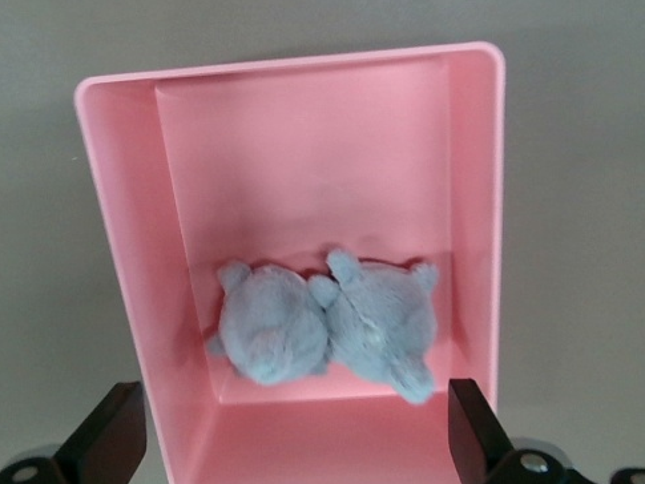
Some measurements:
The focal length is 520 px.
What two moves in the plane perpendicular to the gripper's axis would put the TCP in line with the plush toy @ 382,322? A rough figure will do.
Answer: 5 cm right, then 5 cm down
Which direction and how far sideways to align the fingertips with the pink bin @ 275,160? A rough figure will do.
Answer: 3 cm left
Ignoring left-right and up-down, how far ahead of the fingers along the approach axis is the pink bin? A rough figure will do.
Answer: 24 cm
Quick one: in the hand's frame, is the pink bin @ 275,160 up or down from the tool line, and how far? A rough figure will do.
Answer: 6 cm up
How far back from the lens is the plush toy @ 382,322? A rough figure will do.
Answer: 37 cm
